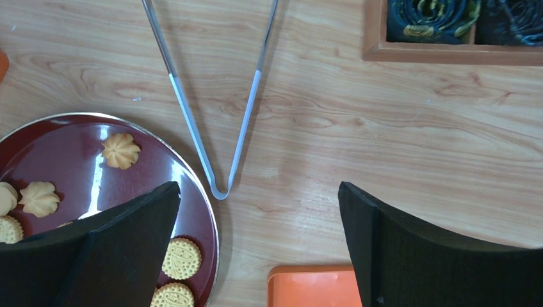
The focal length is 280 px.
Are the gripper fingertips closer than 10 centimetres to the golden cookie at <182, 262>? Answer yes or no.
No
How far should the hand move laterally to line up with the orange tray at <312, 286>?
5.7 centimetres to the right
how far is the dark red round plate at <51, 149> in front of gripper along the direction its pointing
About 12.8 centimetres
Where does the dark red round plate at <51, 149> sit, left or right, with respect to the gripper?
Left
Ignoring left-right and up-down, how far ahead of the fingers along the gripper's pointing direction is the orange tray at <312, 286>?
About 0.8 centimetres
